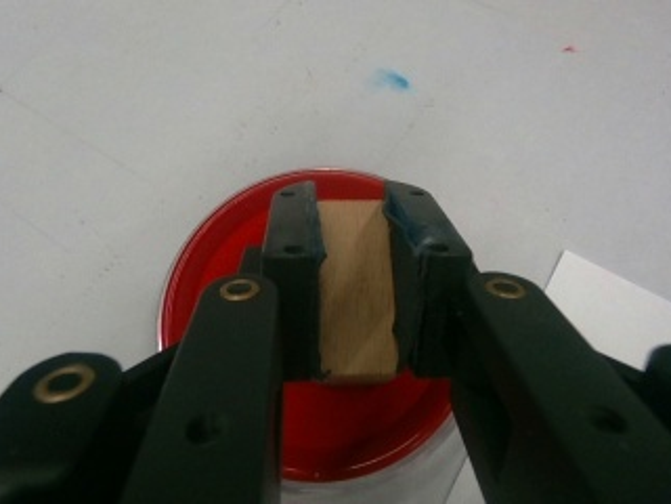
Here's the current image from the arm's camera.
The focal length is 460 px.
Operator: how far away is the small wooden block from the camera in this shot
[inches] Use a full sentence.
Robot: Seen from the camera, the small wooden block lies at a depth of 3.6 in.
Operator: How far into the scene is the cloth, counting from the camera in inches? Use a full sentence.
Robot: I'd need a view that shows the cloth, and this one doesn't.
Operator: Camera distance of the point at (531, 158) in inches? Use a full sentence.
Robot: The camera sees the point at (531, 158) at a depth of 5.4 in.
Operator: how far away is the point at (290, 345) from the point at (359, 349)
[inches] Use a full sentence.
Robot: The segment joining the point at (359, 349) and the point at (290, 345) has a length of 0.6 in.
